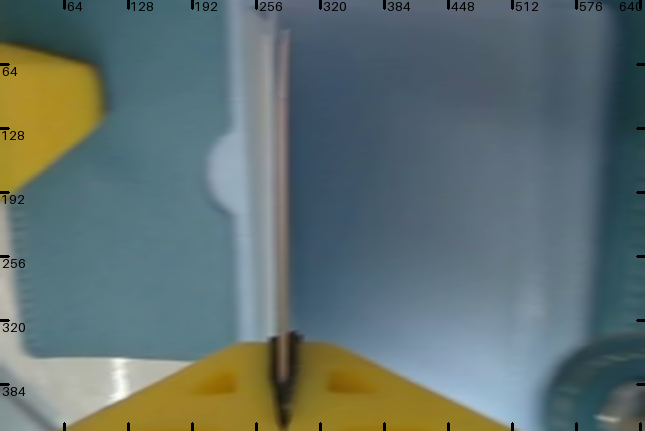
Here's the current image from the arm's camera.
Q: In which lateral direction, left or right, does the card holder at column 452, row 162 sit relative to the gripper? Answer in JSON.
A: {"result": "right"}
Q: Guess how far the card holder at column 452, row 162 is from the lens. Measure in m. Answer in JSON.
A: {"result_m": 0.132}
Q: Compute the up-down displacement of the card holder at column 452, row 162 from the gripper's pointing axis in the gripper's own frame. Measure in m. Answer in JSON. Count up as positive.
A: {"up_m": 0.005}
